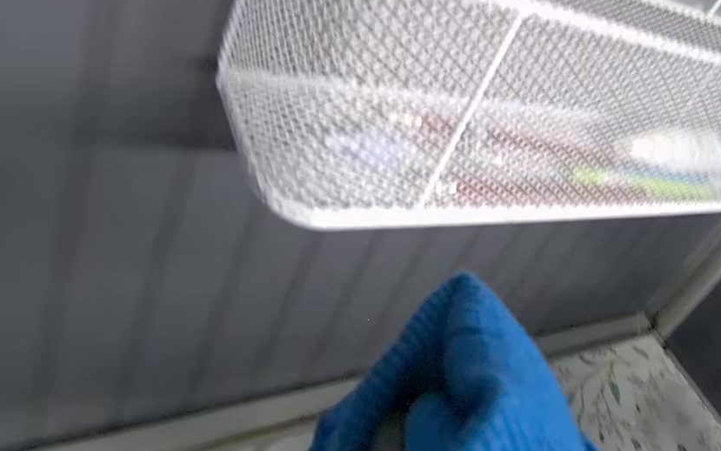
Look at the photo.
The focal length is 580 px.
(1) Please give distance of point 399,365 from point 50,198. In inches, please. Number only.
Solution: 12.2
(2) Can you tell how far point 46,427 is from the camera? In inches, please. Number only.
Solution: 20.1
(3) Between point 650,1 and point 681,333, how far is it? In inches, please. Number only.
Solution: 26.9
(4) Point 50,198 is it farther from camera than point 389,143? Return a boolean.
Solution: True
